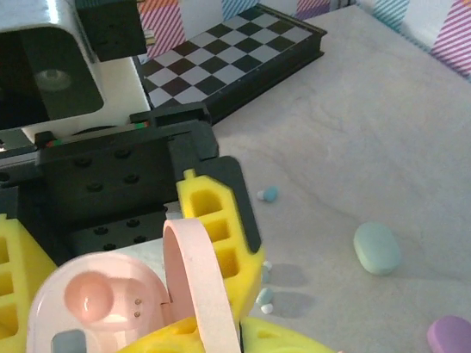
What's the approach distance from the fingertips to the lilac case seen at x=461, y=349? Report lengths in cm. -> Roughly 14.8 centimeters
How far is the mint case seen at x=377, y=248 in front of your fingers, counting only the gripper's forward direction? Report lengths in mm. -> Roughly 242 millimeters
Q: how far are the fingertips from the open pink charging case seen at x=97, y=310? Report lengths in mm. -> Roughly 40 millimeters
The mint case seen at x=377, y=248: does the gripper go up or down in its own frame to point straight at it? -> Down
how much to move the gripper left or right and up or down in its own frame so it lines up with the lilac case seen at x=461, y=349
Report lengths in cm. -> Right: 21.3 centimeters, down: 17.5 centimeters
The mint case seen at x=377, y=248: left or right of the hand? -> Right
